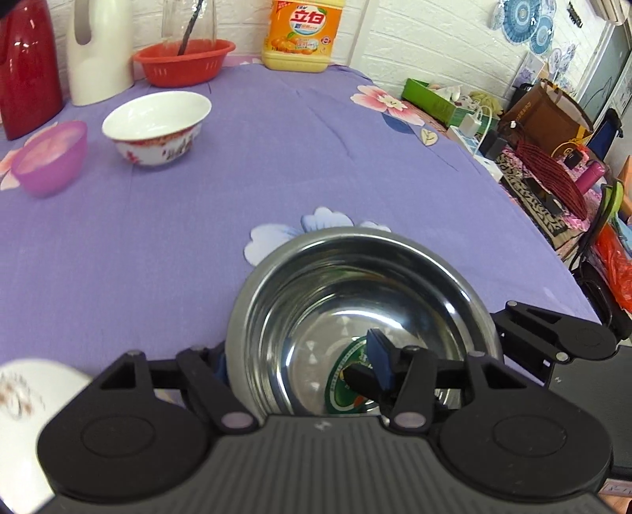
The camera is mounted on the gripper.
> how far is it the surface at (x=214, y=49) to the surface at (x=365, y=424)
56.4 cm
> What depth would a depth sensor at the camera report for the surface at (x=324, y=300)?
17.2 cm
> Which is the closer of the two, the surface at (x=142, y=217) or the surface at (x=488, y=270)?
the surface at (x=142, y=217)
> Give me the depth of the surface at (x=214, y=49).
38.8 cm
